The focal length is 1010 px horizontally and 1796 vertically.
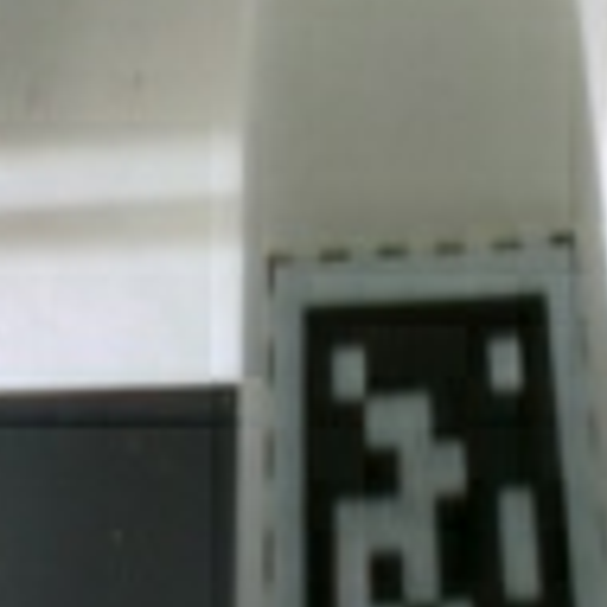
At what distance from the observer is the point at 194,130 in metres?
0.14

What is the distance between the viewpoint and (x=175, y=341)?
151 millimetres

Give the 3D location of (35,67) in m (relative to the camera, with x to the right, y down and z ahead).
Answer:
(-0.037, -0.018, 0.143)

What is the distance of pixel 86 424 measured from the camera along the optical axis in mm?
220

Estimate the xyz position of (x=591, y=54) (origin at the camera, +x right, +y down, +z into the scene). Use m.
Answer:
(0.036, -0.018, 0.124)

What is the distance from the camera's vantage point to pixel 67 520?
23.7cm

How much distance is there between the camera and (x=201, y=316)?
14.8cm

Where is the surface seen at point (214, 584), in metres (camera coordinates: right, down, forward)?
(-0.022, 0.039, 0.252)

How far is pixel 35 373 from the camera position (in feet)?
0.51

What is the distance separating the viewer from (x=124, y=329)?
0.15m

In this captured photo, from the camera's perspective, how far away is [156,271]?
14.5 centimetres

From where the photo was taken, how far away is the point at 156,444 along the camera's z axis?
223mm

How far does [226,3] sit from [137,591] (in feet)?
0.42
